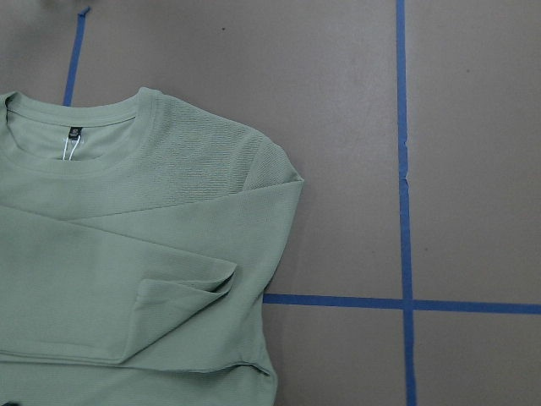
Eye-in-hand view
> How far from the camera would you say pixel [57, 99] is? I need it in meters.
Around 0.48 meters
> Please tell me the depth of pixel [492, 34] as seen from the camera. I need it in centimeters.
Around 46 centimeters
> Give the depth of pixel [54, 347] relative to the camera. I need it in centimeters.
Around 40 centimeters
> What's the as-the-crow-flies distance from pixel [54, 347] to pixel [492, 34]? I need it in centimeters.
Around 60 centimeters
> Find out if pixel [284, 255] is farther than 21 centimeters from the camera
Yes
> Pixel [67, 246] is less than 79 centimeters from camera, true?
Yes
